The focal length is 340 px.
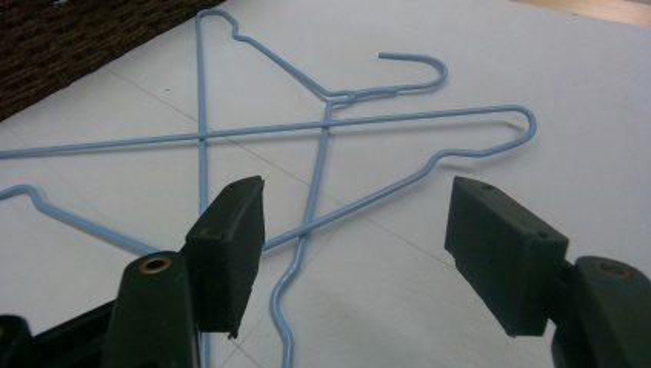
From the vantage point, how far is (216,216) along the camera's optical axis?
0.258 feet

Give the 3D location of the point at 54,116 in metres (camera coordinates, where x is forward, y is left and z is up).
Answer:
(0.272, 0.223, 0.056)

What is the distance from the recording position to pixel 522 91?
9.79 inches

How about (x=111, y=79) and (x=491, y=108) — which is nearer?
(x=491, y=108)

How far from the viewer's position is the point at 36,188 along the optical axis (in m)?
0.224

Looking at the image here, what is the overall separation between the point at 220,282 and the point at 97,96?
0.292m

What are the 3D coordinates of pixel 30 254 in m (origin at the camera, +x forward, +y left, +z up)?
(0.192, 0.171, -0.041)

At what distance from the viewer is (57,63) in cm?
28.5

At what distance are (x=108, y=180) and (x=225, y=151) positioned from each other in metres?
0.080

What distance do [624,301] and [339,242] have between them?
0.437 ft

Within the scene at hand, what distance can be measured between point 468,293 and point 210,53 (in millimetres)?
295

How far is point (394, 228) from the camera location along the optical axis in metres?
0.185

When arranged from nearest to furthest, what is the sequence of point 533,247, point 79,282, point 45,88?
point 533,247 < point 79,282 < point 45,88

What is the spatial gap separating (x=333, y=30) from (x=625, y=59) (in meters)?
0.242

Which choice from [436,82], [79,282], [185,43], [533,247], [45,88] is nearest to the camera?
[533,247]

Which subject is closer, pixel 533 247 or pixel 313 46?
pixel 533 247

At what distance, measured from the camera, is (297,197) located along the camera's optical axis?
0.203 m

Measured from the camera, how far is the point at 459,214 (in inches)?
3.75

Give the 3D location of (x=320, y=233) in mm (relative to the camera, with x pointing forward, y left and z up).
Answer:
(187, 3, -28)

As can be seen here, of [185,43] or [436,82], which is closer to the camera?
[436,82]

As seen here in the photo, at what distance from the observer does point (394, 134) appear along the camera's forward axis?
0.231m

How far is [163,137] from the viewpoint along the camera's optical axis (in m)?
0.244
